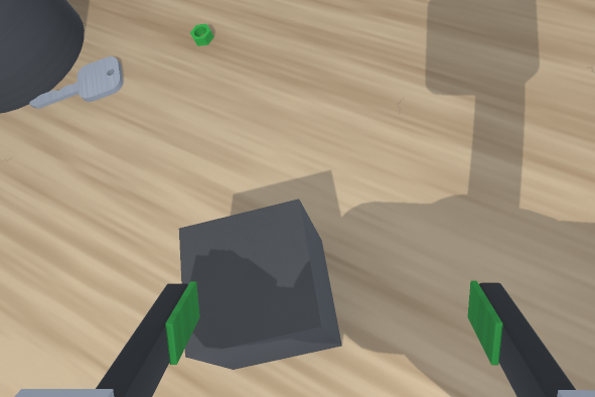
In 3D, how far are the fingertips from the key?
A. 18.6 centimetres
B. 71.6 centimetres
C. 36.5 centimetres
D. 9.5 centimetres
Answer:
A
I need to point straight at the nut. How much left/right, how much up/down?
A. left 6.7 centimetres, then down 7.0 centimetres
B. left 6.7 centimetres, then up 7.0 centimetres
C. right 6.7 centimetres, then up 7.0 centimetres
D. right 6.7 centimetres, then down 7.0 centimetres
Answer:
B
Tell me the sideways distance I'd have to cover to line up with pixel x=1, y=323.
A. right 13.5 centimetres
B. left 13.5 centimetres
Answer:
B
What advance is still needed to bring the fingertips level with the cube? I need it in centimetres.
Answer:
1.5 centimetres.
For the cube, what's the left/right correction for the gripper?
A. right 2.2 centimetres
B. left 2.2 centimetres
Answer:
B
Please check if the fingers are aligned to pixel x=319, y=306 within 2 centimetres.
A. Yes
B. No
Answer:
A
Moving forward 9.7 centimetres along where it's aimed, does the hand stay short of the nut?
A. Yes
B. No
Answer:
A
